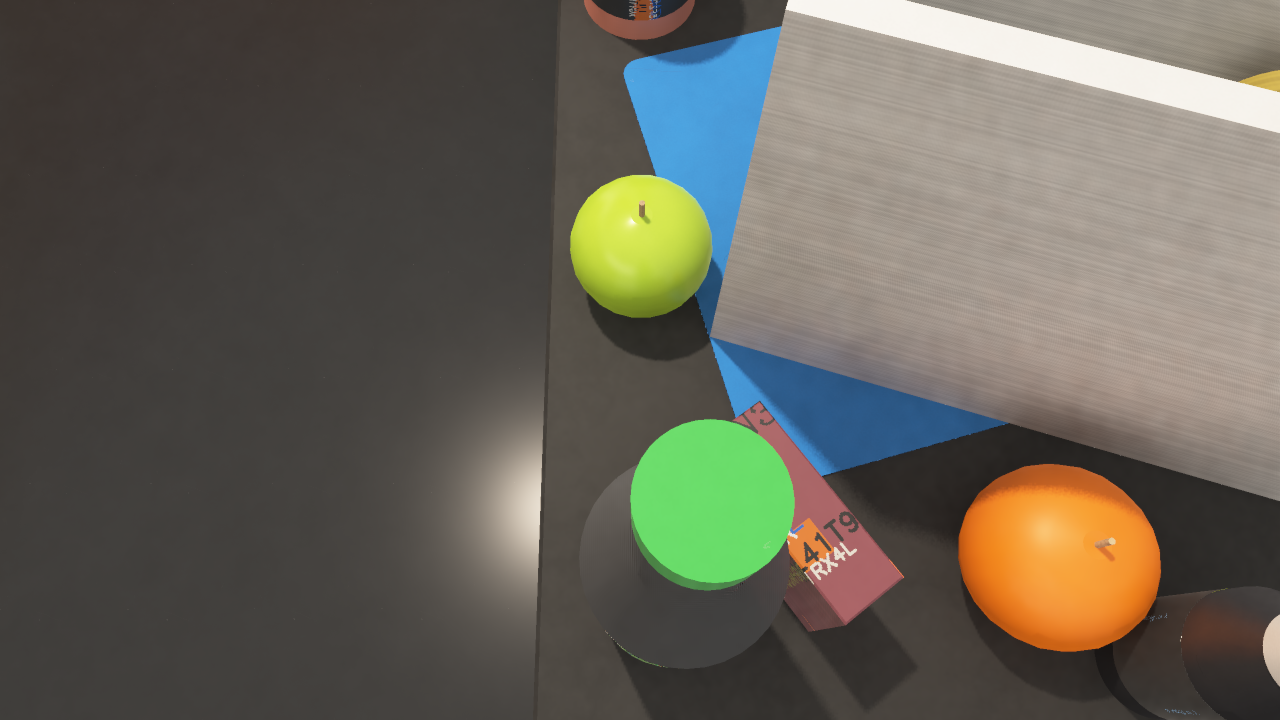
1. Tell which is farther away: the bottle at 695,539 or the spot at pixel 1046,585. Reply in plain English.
Out of the bottle at 695,539 and the spot at pixel 1046,585, the one further from the camera is the spot at pixel 1046,585.
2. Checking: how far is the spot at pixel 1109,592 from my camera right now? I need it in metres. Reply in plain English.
The range from the camera to the spot at pixel 1109,592 is 0.314 m.
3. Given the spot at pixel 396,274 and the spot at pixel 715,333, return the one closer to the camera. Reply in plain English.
In this photo, of the spot at pixel 396,274 and the spot at pixel 715,333, the one closer to the camera is the spot at pixel 715,333.
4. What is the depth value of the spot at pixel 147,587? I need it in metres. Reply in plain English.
The spot at pixel 147,587 sits 1.129 m from the camera.
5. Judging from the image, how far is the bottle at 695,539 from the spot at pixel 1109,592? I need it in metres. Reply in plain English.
The bottle at 695,539 and the spot at pixel 1109,592 are 0.232 m apart.
